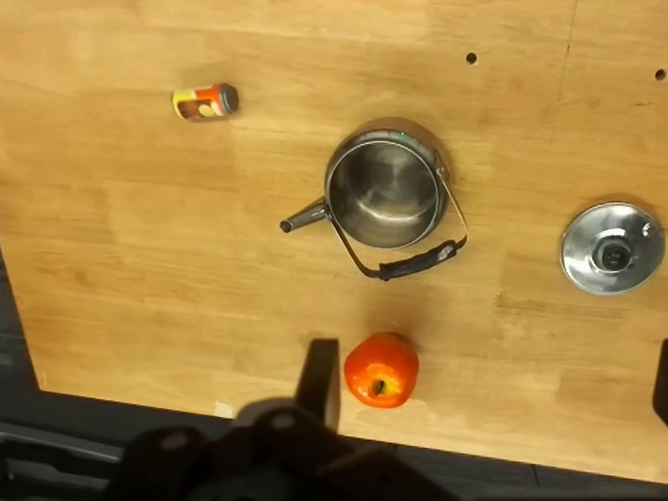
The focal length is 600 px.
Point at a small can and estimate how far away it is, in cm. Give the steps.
Location: (204, 104)
Edge pixels: (175, 109), (238, 98)
Span in the image = sqrt((238 - 175)**2 + (109 - 98)**2) = 64 px
Actual span ~ 6.0 cm
Depth = focal length * actual span / span in the image = 600 * 6.0 / 64 = 56.2 cm
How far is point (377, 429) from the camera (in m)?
0.74
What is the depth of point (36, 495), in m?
1.21
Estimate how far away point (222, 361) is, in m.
0.73
